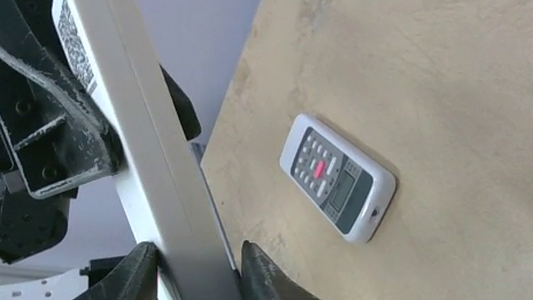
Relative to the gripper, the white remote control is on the right.
